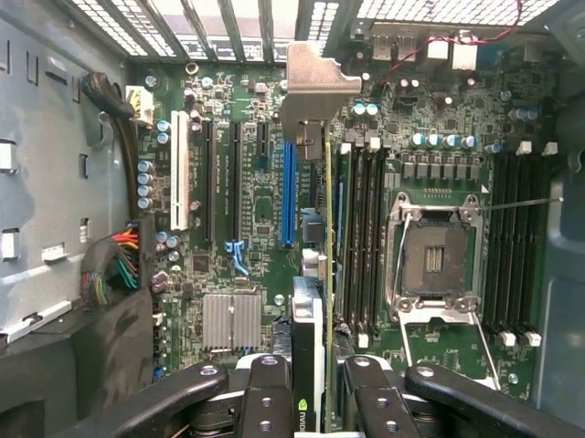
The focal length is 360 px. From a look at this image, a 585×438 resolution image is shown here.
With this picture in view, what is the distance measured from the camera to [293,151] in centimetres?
27.2

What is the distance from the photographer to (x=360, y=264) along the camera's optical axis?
0.28 meters

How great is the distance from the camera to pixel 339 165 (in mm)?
267

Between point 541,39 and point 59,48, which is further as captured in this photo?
point 541,39

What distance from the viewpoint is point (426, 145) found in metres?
0.28

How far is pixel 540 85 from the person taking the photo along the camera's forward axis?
0.907 feet

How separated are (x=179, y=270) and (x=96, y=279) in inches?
2.99

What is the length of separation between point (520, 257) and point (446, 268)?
0.06 meters

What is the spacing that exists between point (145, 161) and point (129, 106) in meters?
0.05

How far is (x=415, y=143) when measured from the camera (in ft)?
0.89

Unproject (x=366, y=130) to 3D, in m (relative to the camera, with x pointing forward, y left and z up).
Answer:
(0.275, -0.057, 0.071)

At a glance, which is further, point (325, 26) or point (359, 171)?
point (359, 171)

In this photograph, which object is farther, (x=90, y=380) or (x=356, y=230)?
(x=356, y=230)

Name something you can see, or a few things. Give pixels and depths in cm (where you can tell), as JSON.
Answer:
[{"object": "gpu", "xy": [326, 265]}, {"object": "ribbed silver heatsink", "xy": [230, 321], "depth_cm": 28.0}, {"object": "motherboard", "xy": [266, 220], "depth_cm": 27.9}]

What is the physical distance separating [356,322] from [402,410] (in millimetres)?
209

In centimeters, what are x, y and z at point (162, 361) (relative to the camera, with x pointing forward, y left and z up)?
(28.4, 10.3, -11.0)

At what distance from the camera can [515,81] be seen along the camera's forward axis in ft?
0.90

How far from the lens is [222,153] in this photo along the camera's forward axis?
27.4 centimetres
